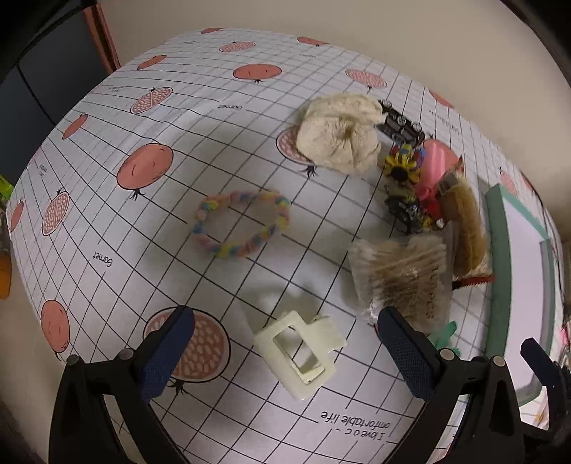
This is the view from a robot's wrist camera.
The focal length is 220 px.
### Looking at this photo, what's the depth of point [352, 210]?
182 mm.

### Point [160, 339] or point [368, 104]: which one is nearer the camera?
Point [160, 339].

### Measure point [368, 104] to point [164, 94], straight line.
283 mm.

### Quick sanity check: point [455, 247] more than 300 mm out from the camera?
No.

### How distant is point [455, 247] from point [160, 339]?
187 mm.

